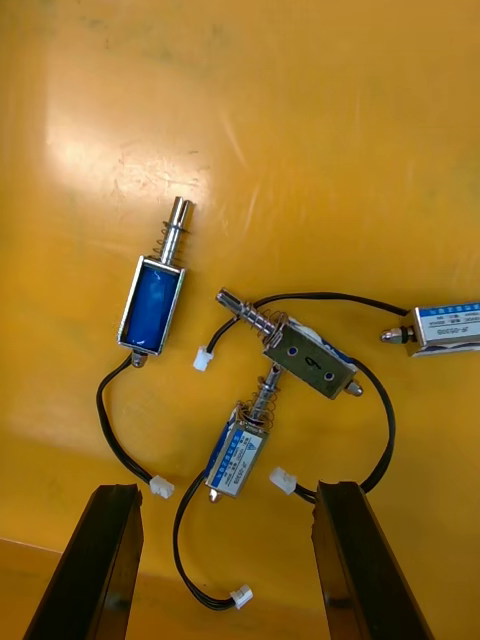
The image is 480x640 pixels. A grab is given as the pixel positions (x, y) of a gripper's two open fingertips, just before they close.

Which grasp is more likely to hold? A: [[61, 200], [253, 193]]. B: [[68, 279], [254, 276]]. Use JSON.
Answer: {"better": "B", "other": "slips"}

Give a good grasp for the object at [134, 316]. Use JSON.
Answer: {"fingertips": [[109, 266], [215, 298]]}

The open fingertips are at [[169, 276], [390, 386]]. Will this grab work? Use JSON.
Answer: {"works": false, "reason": "blocked"}

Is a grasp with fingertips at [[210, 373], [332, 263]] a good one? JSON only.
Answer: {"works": true}

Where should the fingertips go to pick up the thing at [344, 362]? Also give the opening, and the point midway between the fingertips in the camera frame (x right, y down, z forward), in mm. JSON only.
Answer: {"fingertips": [[250, 374], [313, 288]], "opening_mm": 38, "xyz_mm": [18, 8, 139]}

